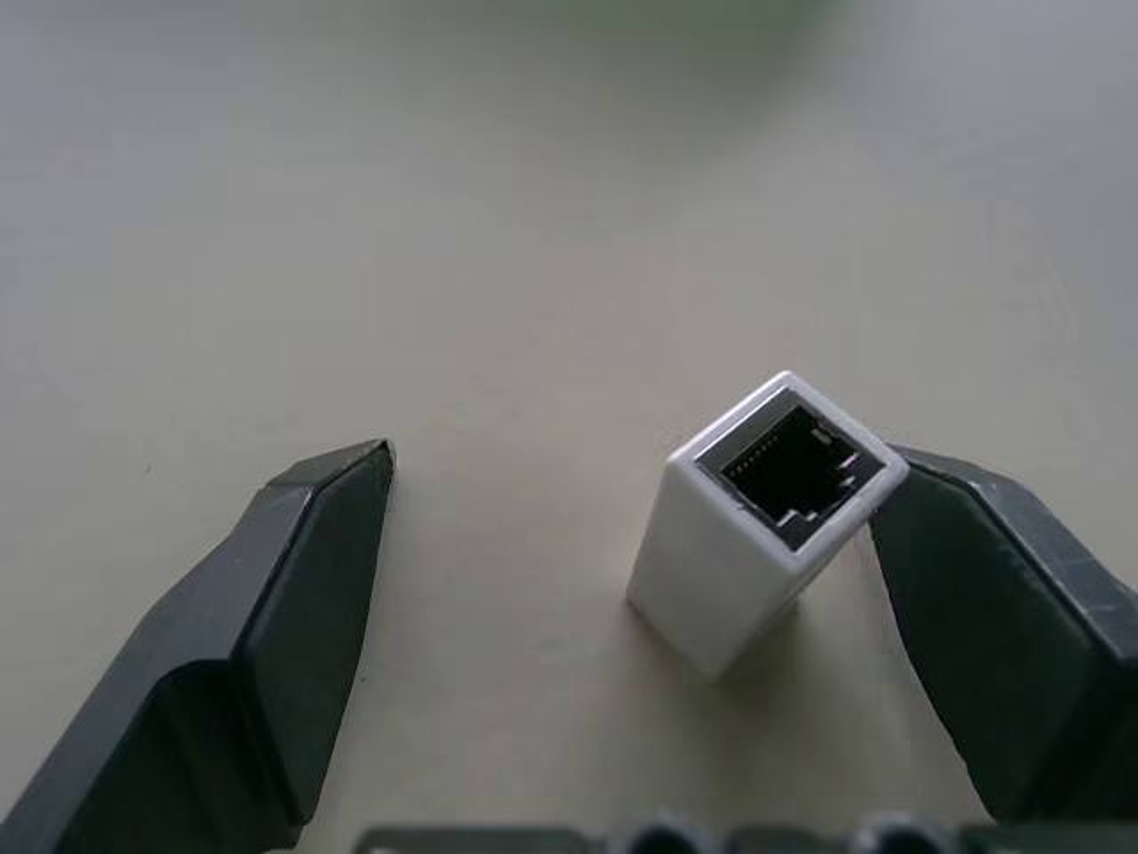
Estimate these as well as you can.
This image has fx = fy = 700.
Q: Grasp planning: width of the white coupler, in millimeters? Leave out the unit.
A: 20
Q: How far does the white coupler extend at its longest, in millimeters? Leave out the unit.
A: 37
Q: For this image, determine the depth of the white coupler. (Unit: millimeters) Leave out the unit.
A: 74
